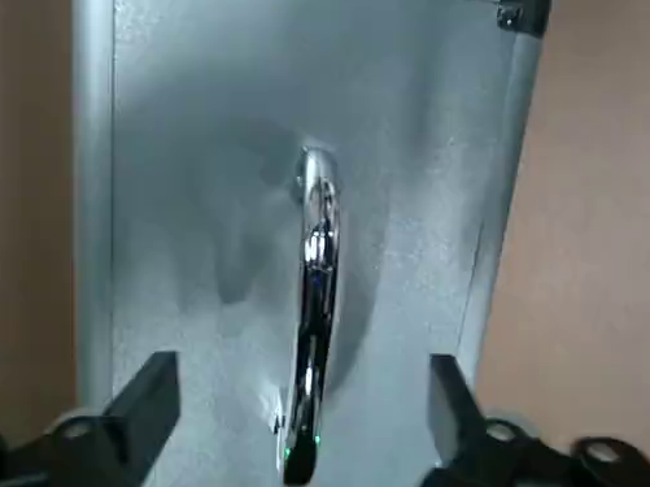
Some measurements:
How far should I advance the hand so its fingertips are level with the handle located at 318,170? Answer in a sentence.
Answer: The axial distance from the jaws to the handle located at 318,170 is 0.7 cm.
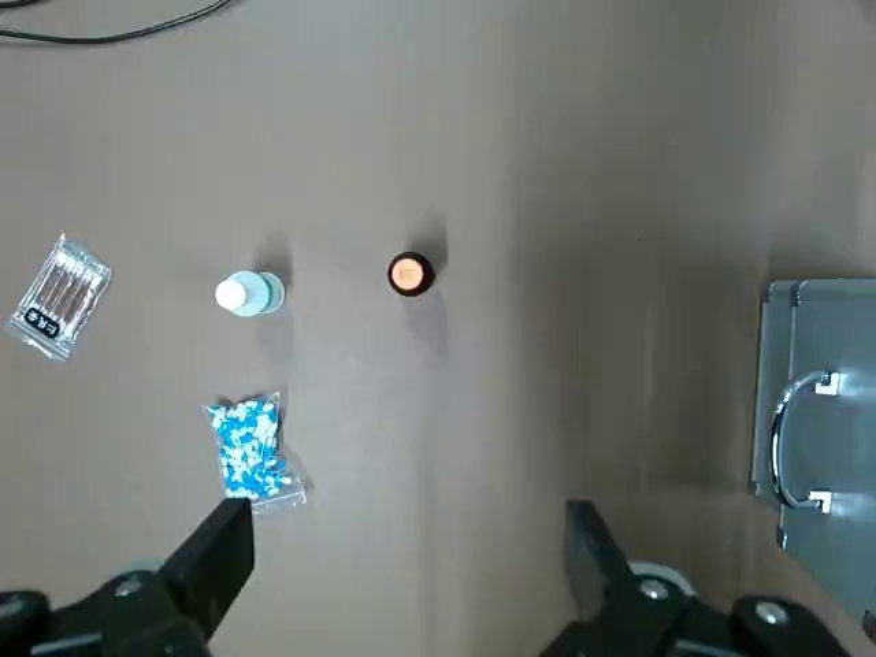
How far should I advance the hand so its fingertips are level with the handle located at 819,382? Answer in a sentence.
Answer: The axial distance from the jaws to the handle located at 819,382 is 26.9 cm.
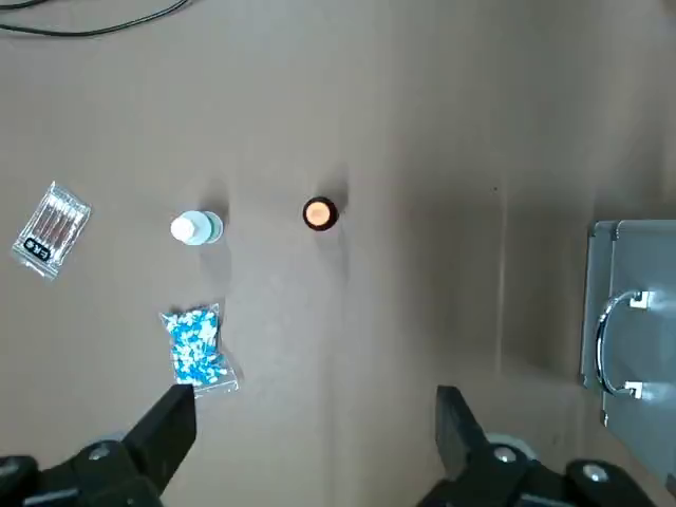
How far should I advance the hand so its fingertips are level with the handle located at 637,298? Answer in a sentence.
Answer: The axial distance from the jaws to the handle located at 637,298 is 27.2 cm.
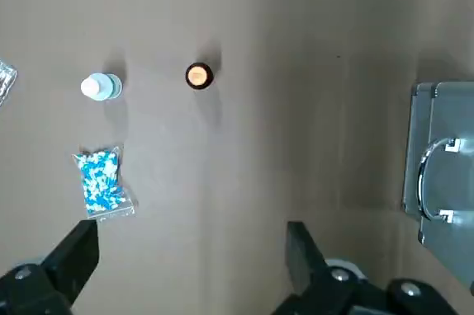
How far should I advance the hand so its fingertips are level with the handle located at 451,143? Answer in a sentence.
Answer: The axial distance from the jaws to the handle located at 451,143 is 26.7 cm.
